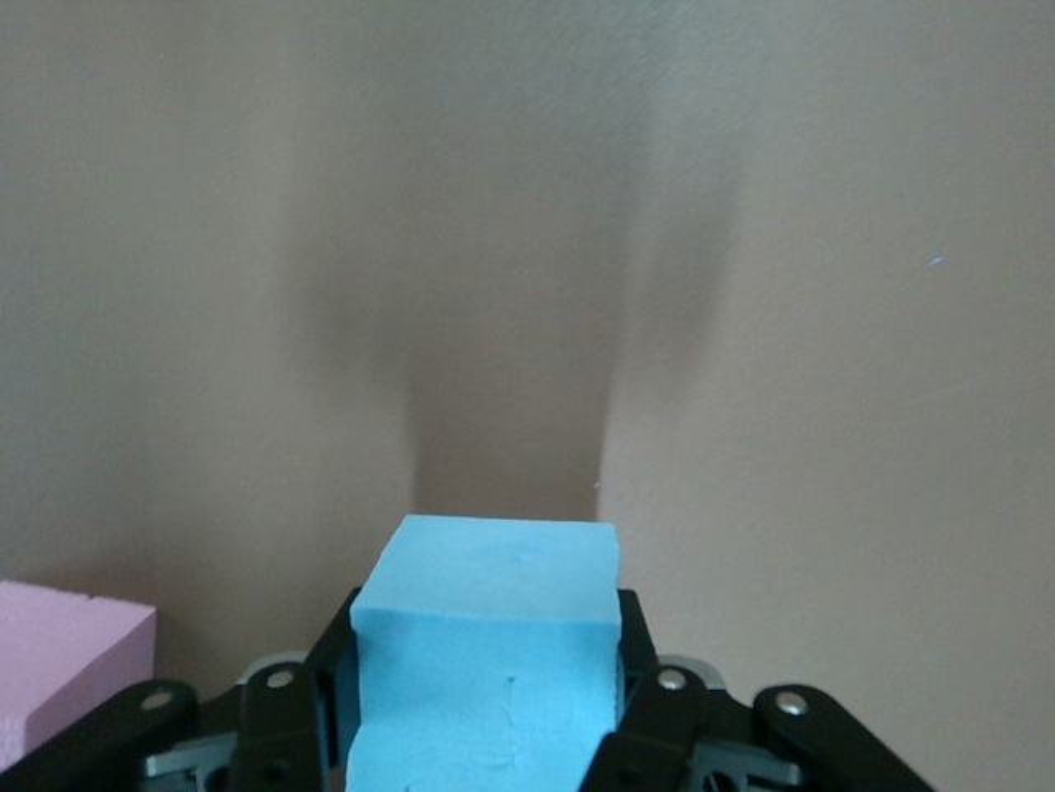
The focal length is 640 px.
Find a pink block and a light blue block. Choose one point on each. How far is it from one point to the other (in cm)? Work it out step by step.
Pink block: pixel (71, 647), depth ~ 21.5 cm
Light blue block: pixel (485, 619), depth ~ 13.2 cm
Gap in the image plane ~ 15.1 cm
Depth gap = 21.5 - 13.2 = 8.3 cm
Total distance = sqrt(gap in the image plane**2 + depth gap**2) = sqrt(15.1**2 + 8.3**2) = 17.2 cm
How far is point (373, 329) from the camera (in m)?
0.218
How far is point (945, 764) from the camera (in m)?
0.242
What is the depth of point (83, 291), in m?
0.219
